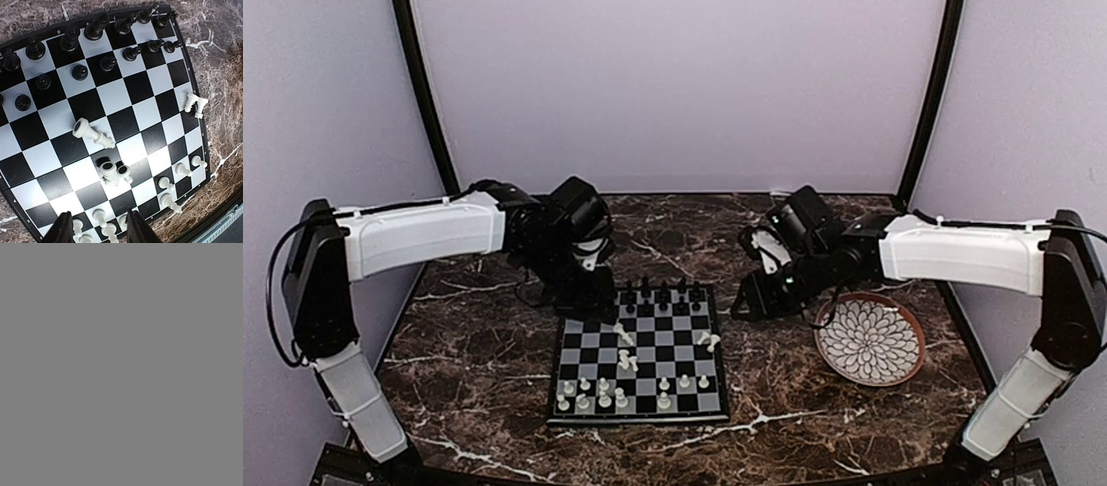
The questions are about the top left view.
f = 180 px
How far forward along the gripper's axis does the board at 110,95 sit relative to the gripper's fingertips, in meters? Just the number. 0.118
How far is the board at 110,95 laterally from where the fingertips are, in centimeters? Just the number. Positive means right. 1.3
